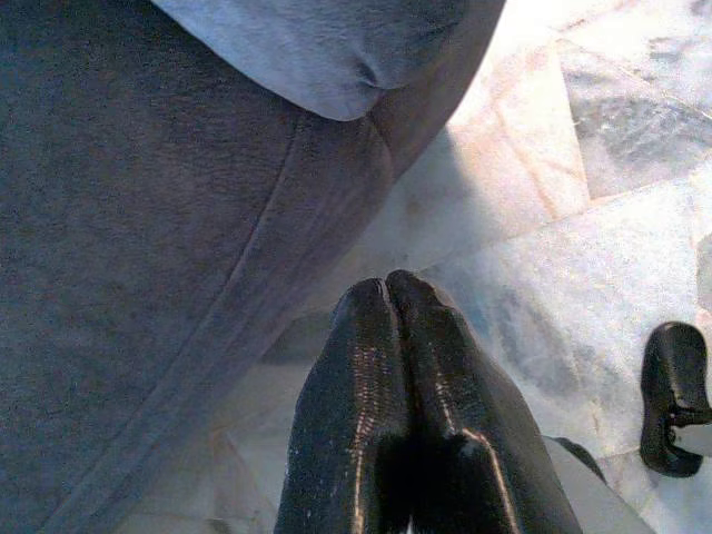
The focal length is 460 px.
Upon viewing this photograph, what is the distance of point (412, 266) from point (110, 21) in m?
0.497

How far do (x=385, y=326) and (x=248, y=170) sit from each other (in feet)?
0.535

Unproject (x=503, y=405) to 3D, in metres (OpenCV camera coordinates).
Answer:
(0.020, 0.019, 0.062)

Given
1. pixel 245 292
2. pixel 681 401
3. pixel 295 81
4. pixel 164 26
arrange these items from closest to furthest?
pixel 295 81, pixel 164 26, pixel 245 292, pixel 681 401

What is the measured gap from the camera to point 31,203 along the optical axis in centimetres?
20.7

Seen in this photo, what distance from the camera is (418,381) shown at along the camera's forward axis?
6.6 cm

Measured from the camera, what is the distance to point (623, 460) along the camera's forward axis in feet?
1.945

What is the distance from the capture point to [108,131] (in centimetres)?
20.4

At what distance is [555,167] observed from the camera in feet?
2.071

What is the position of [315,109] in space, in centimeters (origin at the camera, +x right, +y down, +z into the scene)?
(-1.7, -6.6, 19.4)

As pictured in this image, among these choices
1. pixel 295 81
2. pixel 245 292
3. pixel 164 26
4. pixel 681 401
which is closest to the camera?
pixel 295 81

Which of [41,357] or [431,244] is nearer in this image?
[41,357]

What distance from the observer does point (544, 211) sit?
62.8cm

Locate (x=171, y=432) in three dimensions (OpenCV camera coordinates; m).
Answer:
(-0.117, 0.107, 0.288)

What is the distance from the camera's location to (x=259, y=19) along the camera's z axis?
0.514 feet

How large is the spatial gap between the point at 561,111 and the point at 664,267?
25.5 cm

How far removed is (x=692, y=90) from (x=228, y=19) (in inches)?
27.58

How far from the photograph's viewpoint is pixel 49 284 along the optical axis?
0.213 meters

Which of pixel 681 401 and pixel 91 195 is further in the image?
pixel 681 401

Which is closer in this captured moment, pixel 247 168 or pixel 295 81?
pixel 295 81

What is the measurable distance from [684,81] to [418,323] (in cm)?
75.1

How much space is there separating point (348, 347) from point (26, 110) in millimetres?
213

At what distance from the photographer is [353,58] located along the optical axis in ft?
0.533
